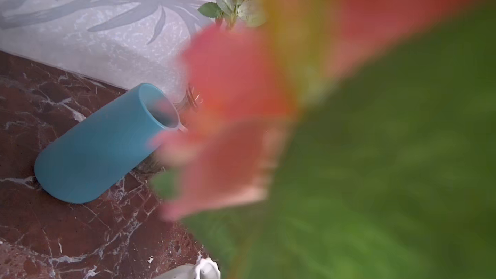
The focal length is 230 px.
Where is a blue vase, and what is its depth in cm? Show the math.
Location: (92, 156)
Opposite edges: (47, 191), (165, 98)
Span in pixels = √((165 − 47)² + (191 − 98)²) = 150 px
Physical span ≈ 21.9 cm
Distance = focal length × physical span / span in pixels = 230 × 21.9 / 150 = 33.6 cm
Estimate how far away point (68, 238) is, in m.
0.36
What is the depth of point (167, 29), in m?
0.54
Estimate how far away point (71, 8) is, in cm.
40.6
